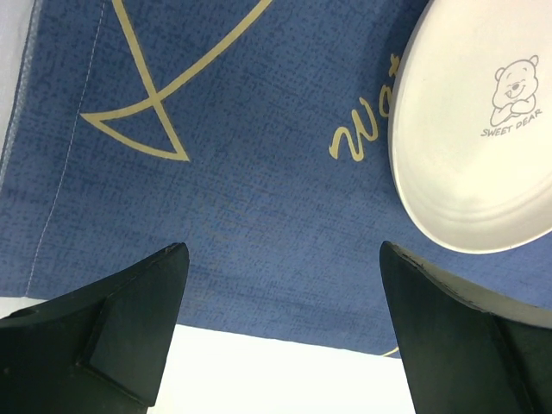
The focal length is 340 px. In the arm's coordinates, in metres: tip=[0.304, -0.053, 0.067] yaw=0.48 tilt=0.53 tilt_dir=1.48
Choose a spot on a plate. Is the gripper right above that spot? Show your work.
Plate: at (470, 120)
Where the gripper would land: (257, 206)
Error right in the image ≈ 0.132 m
Error up in the image ≈ 0.041 m
Image right, in the arm's axes = (cos(yaw), sin(yaw)) = (cos(0.48), sin(0.48)) = (0.887, 0.462)
Image up, in the arm's axes = (-sin(yaw), cos(yaw)) = (-0.462, 0.887)
Move = error right · image right + error up · image up = 0.132 · (0.887, 0.462) + 0.041 · (-0.462, 0.887) = (0.098, 0.097) m
New position = tip + move = (0.304, -0.053) + (0.098, 0.097) = (0.402, 0.044) m
Distance to move = √(0.098² + 0.097²) = 0.138 m
Lined up (within 0.02 m)? 0.138 ≥ 0.02, so no
